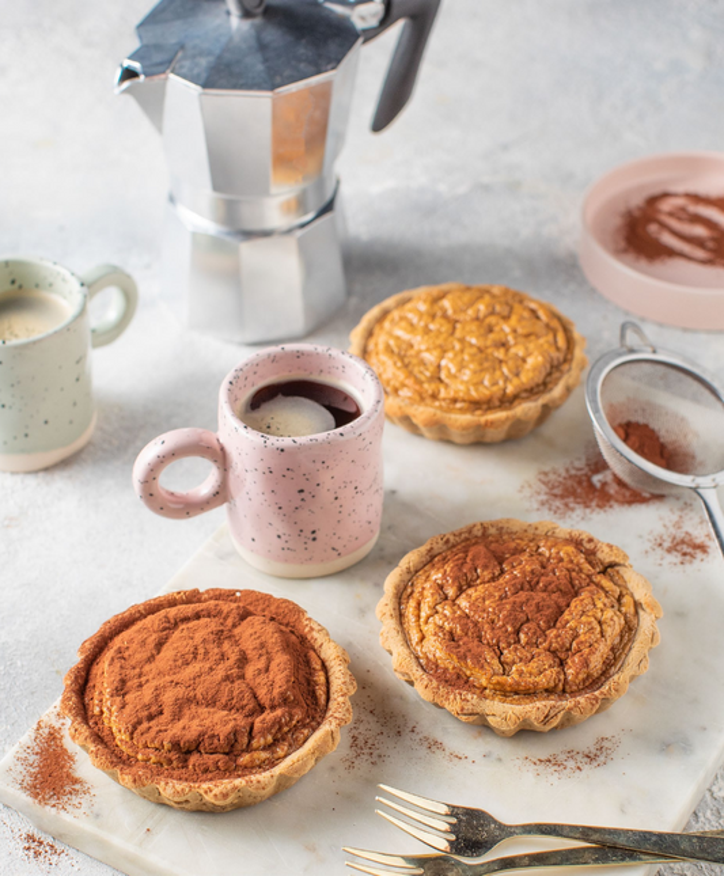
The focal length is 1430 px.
### Is the dark coffee in mug @ (299, 408) further back in the scene than the tartlet crust @ (222, 787)?
yes

### Pixel (397, 385) is it farther from camera than the golden baked tartlet @ (208, 698)?
yes

### depth from camera for the pink speckled mug @ (283, 474)
[inches] Reply in plain English.
Seen from the camera, the pink speckled mug @ (283, 474) lies at a depth of 21.3 in.

### Looking at this photo, what's the depth of pixel (360, 545) in inches? Reply in plain English.
The estimated depth of pixel (360, 545) from the camera is 23.1 in.

### Out of pixel (507, 527) and pixel (356, 289), which is closer in? Reply in plain English.
In the comparison between pixel (507, 527) and pixel (356, 289), the closer to the camera is pixel (507, 527).

### Q: distance between the golden baked tartlet @ (208, 698) and the dark coffee in mug @ (299, 408) in inches? Reply in plain English.
The golden baked tartlet @ (208, 698) and the dark coffee in mug @ (299, 408) sit about 4.9 in from each other.

